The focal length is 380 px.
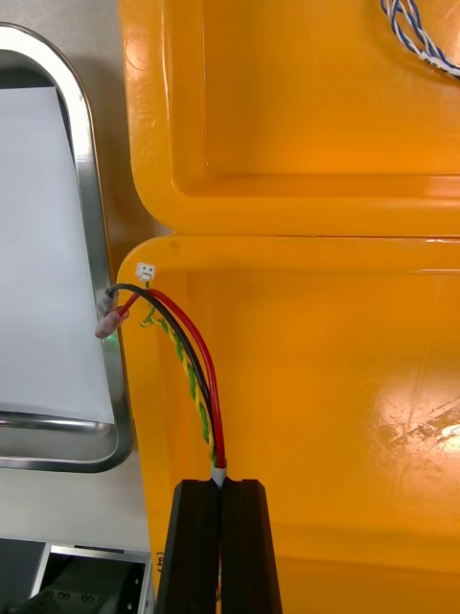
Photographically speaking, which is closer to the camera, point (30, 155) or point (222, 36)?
point (222, 36)

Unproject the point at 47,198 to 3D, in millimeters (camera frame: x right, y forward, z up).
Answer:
(-101, 218, 63)

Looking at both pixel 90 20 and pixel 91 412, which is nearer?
pixel 90 20

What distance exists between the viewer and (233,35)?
0.598 ft

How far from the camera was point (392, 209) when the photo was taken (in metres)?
0.146

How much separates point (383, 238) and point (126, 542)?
33.3 cm

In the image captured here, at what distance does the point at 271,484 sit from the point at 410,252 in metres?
0.212

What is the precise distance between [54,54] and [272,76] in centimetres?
10.2

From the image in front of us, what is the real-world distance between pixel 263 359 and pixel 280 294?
0.047m

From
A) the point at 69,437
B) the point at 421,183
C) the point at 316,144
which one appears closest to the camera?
the point at 421,183

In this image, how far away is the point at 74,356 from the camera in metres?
0.259

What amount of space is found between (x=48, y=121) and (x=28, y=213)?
0.177 ft

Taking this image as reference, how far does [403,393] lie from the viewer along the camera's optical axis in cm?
24.7

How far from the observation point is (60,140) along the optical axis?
0.203 m

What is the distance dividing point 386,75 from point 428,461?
24.7 centimetres

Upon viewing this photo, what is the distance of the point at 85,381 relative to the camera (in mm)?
266

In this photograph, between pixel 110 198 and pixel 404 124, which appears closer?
pixel 404 124

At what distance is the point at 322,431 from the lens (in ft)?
0.868

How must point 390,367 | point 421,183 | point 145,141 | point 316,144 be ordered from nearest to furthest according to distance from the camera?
point 145,141 → point 421,183 → point 316,144 → point 390,367

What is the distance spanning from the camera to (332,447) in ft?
0.884

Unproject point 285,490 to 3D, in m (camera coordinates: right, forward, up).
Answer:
(0.049, 0.289, -0.141)

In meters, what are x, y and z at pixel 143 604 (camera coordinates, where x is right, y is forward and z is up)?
(-0.117, 0.560, -0.446)

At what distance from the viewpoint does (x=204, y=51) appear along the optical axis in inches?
7.33
